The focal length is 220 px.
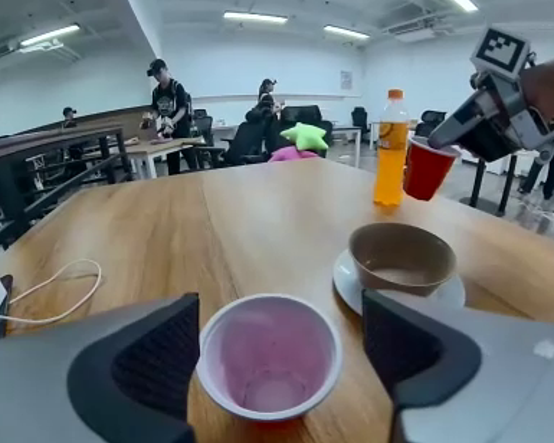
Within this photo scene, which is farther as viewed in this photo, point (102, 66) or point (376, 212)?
point (102, 66)

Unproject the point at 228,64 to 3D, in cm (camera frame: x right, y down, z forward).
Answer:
(-129.1, -394.3, 455.9)

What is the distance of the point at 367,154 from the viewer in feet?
16.459

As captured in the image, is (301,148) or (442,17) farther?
(442,17)

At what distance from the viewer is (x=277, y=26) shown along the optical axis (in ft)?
13.895

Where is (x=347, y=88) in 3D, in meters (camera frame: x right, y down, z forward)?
(2.279, -4.281, 5.975)

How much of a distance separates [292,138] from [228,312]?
1.606 m

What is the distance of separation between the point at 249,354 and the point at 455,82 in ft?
20.020

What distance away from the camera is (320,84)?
5606mm

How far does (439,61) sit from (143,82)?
7215 millimetres

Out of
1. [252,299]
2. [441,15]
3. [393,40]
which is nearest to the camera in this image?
[252,299]

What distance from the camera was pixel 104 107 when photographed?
3.984m

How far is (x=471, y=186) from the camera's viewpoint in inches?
106.95

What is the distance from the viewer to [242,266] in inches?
11.57

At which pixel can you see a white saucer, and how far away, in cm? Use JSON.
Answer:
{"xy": [348, 289], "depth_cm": 23.1}

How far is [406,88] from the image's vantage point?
179.75 inches

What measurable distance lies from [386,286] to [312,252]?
0.457 ft

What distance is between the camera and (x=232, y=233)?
1.227 ft
